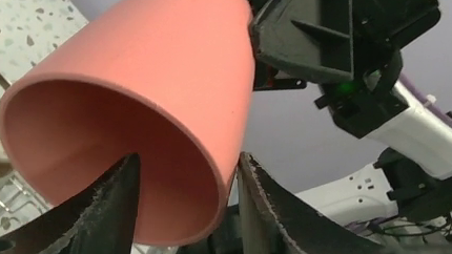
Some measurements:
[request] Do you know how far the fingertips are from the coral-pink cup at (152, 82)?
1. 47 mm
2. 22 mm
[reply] 1
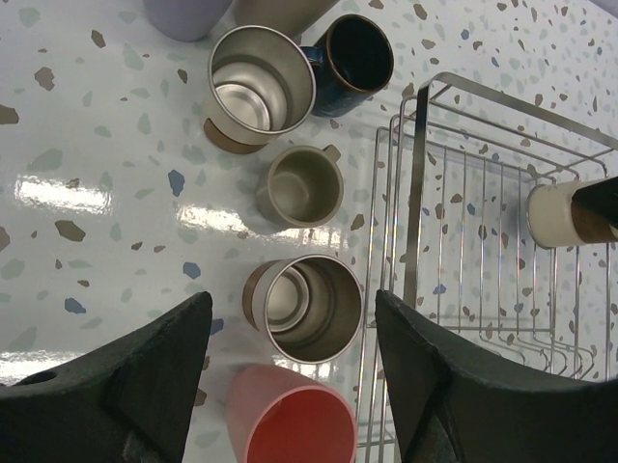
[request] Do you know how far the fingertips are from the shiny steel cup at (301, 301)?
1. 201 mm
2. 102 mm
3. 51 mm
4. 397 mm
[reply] 1
